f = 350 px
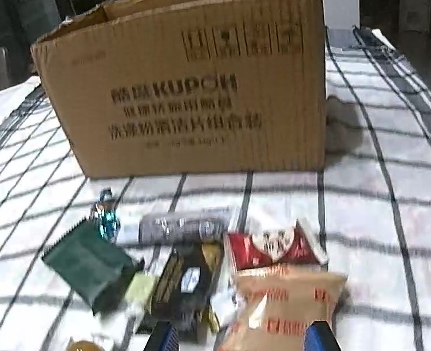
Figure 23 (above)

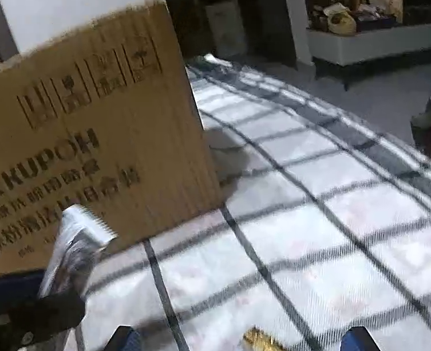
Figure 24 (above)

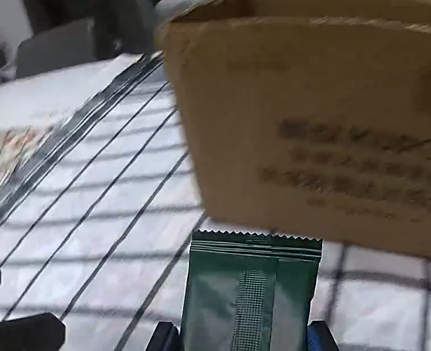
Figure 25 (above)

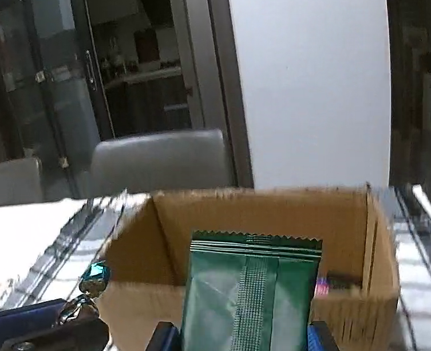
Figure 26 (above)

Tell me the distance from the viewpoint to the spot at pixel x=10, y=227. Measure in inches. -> Approximately 30.6 inches
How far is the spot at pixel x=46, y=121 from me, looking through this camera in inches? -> Approximately 71.8 inches
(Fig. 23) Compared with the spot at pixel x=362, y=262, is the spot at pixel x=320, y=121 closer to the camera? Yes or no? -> No
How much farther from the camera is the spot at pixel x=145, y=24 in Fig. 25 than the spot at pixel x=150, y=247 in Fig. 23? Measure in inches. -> 56.3 inches
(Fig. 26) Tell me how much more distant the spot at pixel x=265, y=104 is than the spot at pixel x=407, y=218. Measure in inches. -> Approximately 35.1 inches
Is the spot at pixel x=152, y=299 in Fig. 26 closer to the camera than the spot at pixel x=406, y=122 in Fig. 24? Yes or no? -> Yes
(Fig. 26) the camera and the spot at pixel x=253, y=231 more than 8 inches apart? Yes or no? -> Yes
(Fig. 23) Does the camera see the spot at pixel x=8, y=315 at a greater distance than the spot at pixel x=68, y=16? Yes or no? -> No
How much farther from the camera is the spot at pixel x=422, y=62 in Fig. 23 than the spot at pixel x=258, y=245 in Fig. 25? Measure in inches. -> 84.4 inches
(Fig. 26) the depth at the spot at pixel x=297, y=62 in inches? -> Approximately 51.4 inches
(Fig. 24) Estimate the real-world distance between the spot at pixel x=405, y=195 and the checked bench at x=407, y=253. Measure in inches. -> Approximately 2.1 inches
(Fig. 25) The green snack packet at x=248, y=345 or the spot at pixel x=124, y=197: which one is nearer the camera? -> The green snack packet at x=248, y=345
